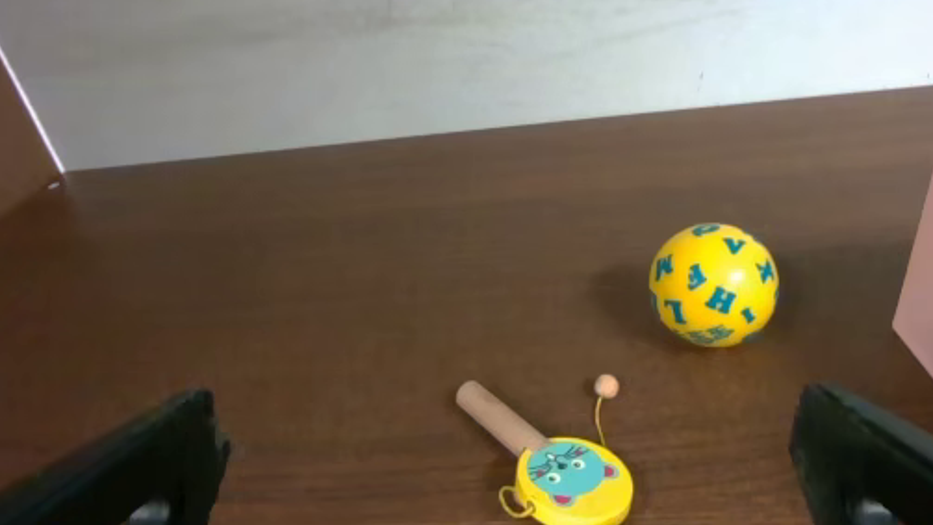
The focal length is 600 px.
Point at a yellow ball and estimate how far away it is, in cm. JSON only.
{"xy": [711, 279], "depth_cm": 31.4}
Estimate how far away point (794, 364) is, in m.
0.321
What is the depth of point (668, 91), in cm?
62.4
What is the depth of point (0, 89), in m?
0.626
